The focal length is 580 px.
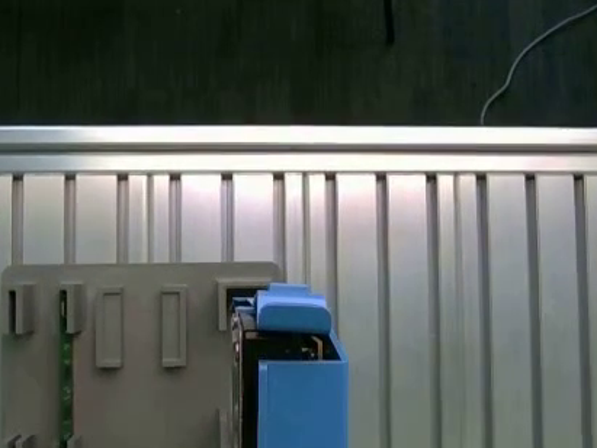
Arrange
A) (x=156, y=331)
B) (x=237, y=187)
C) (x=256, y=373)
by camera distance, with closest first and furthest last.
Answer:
(x=256, y=373) < (x=156, y=331) < (x=237, y=187)

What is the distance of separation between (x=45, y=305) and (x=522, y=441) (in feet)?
1.233

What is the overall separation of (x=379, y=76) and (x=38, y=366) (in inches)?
42.34

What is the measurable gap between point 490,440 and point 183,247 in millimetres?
278

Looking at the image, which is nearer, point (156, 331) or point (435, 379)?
point (156, 331)

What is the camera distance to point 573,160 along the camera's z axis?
18.69 inches

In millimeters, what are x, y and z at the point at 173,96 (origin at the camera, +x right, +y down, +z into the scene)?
(-273, -278, 1247)

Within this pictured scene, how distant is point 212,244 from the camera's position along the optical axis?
16.96 inches

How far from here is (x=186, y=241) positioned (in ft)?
1.404

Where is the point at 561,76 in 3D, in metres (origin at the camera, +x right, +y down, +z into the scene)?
(0.592, -0.334, 1.373)

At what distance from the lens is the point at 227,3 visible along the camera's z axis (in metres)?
1.285

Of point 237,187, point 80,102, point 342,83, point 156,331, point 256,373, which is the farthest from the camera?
point 342,83

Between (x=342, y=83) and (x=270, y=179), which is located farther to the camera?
(x=342, y=83)

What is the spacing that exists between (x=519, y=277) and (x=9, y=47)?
1177 millimetres

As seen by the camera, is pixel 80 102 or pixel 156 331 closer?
pixel 156 331

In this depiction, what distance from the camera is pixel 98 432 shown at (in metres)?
0.399

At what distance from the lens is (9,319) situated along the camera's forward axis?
0.378 meters

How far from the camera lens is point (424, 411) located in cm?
44.2

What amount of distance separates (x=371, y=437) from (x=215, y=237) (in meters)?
0.193

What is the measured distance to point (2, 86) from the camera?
1201 mm

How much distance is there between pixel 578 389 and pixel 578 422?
0.085 ft

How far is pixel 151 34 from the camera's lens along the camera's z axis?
1.256 meters

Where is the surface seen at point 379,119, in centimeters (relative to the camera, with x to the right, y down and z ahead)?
(17.6, -22.9, 130.2)
